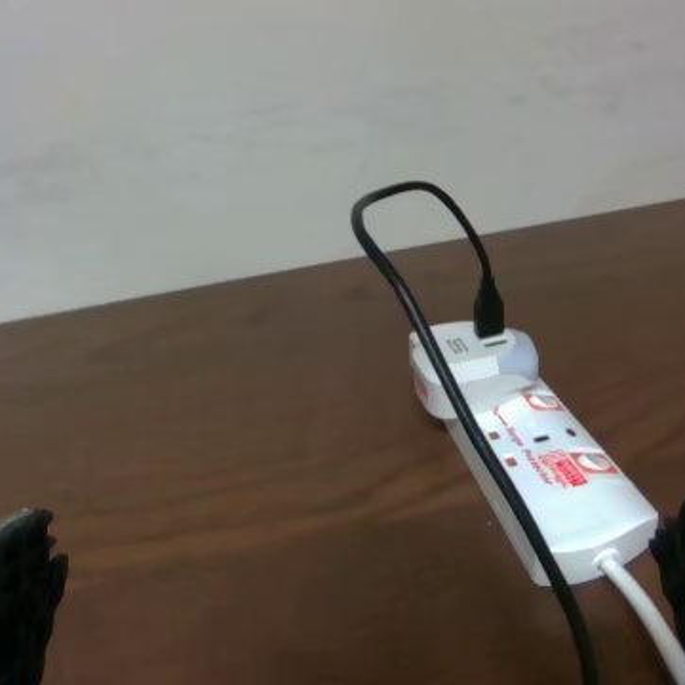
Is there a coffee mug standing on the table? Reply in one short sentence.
No, there is no coffee mug on the table.

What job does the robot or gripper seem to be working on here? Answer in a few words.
Plugging or unplugging a cable

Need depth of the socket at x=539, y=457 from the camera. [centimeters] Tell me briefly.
Looks like 31.5 centimetres.

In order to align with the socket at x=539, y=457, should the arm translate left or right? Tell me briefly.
My answer: right.

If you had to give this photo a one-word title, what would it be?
Power

